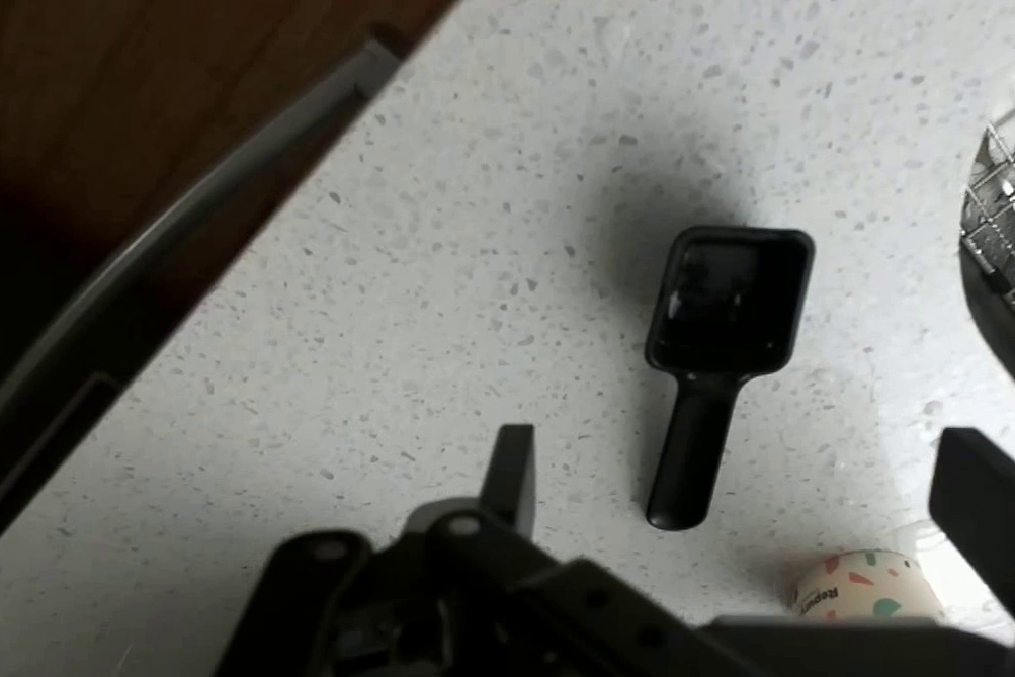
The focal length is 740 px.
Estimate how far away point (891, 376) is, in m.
0.258
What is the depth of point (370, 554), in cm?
10.8
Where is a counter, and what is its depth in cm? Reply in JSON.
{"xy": [425, 334], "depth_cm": 24.5}
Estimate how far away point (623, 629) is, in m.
0.085
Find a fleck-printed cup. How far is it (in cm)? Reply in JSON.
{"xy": [865, 587], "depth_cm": 30.1}
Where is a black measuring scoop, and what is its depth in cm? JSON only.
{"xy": [708, 377], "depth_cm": 23.3}
